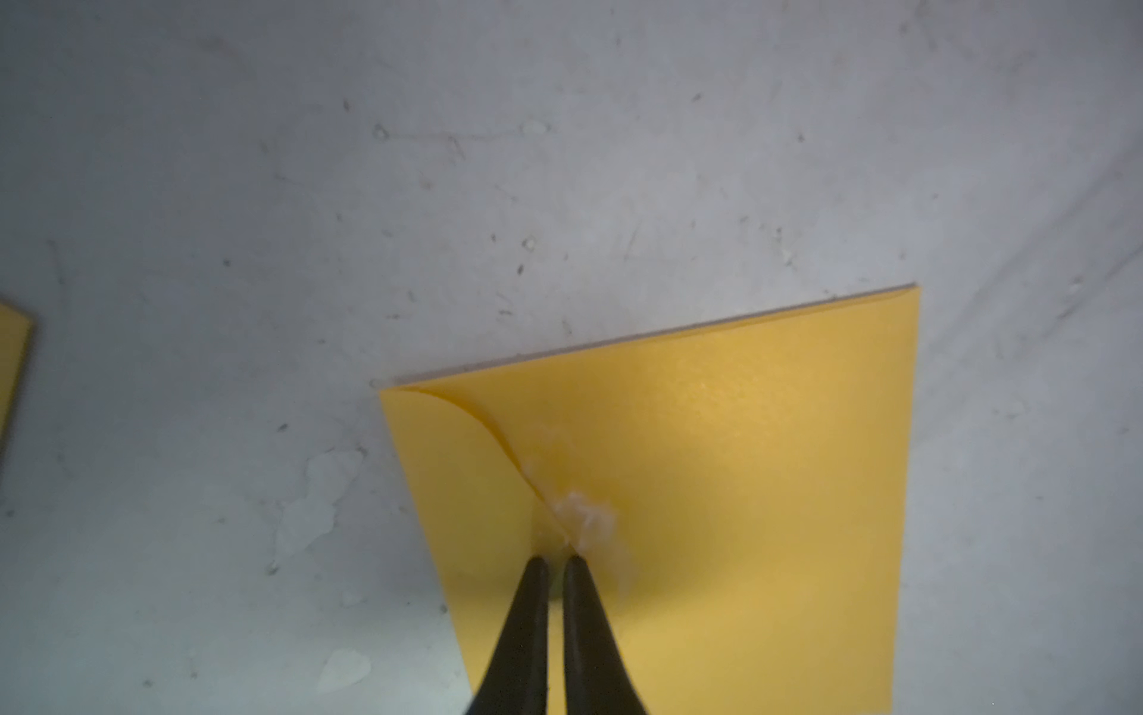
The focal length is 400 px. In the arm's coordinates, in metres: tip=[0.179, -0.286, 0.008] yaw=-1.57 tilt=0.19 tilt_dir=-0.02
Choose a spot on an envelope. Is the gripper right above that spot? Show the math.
Envelope: pixel (712, 471)
Spot straight below the gripper: (562, 579)
Gap right in the picture ≈ 0.033 m
Gap up in the picture ≈ 0.026 m
Picture right, in the arm's axes = (cos(yaw), sin(yaw)) = (cos(-1.57), sin(-1.57)) = (0.001, -1.000)
Picture up, in the arm's axes = (-sin(yaw), cos(yaw)) = (1.000, 0.001)
Move = gap right · picture right + gap up · picture up = 0.033 · (0.001, -1.000) + 0.026 · (1.000, 0.001) = (0.026, -0.033) m
Goal = tip + move = (0.179, -0.286) + (0.026, -0.033) = (0.205, -0.319) m
Length of the move = √(0.026² + (-0.033)²) = 0.042 m
Lined up (within 0.02 m)? 0.042 ≥ 0.02, so no
